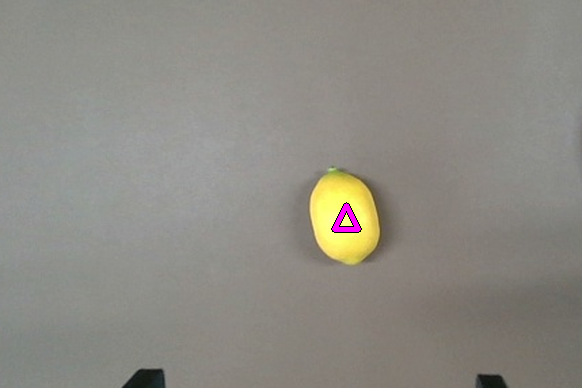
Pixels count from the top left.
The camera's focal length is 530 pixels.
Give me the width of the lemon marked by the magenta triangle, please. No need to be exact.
62 millimetres
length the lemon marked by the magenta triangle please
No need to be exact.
94 millimetres
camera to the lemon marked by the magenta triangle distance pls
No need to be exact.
468 millimetres
